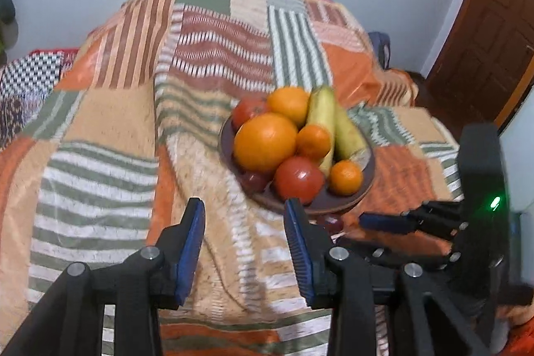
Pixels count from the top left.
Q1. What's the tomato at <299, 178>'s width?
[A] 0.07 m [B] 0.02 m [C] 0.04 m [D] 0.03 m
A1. [C]

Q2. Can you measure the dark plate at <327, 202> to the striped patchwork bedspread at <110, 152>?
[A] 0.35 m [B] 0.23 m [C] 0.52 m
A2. [B]

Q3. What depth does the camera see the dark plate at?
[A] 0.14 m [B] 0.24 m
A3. [B]

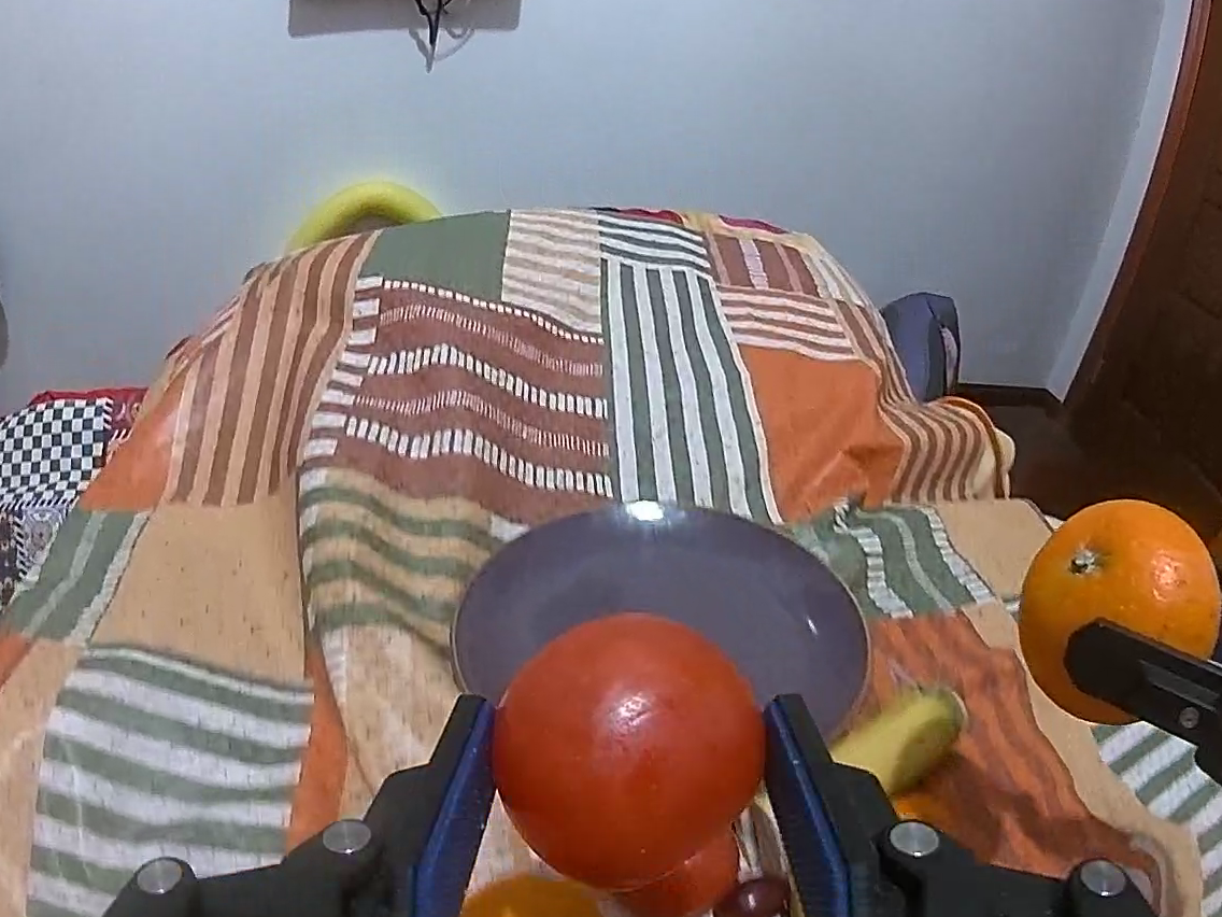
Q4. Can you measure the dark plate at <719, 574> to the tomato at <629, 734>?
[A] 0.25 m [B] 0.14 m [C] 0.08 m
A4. [A]

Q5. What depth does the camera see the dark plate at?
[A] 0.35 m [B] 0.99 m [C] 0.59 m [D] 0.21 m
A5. [A]

